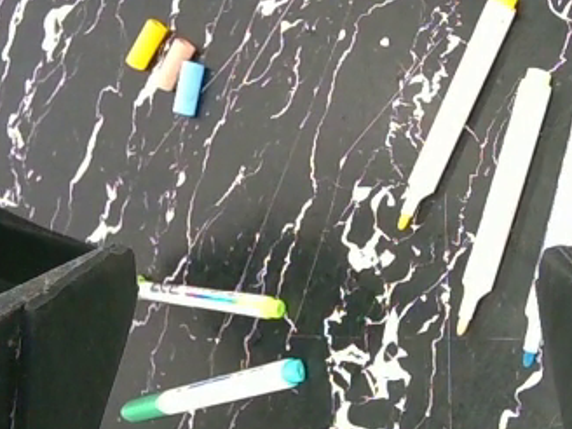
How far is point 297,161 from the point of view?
1.148 feet

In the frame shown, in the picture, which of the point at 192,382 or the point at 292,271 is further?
the point at 192,382

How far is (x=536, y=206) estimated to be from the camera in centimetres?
26.8

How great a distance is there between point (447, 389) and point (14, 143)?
373mm

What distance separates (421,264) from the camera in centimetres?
29.9

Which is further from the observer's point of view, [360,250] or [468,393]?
[360,250]

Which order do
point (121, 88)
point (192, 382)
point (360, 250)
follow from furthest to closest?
point (121, 88) > point (192, 382) > point (360, 250)

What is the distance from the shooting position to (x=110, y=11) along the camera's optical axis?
0.467 m

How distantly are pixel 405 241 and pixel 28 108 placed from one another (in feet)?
1.076

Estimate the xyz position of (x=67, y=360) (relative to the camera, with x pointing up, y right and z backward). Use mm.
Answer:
(-24, -36, -119)

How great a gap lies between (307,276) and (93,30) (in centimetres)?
25.1

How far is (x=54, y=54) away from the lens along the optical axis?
19.75 inches

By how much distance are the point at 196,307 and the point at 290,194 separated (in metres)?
0.085

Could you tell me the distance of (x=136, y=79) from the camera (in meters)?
0.440

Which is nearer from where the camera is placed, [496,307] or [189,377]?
[496,307]

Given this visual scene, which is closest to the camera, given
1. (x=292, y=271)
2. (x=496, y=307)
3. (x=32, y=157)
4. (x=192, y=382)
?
(x=496, y=307)

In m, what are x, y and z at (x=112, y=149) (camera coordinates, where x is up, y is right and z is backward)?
(0.042, -0.108, -0.447)

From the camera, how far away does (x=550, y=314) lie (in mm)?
134

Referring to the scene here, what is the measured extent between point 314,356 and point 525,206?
0.406 feet

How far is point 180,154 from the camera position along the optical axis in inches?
15.98

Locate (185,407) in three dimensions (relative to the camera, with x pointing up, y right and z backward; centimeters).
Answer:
(-10.0, -5.1, -37.0)

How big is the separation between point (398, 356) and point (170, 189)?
0.175 metres

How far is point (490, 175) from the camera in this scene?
282 millimetres
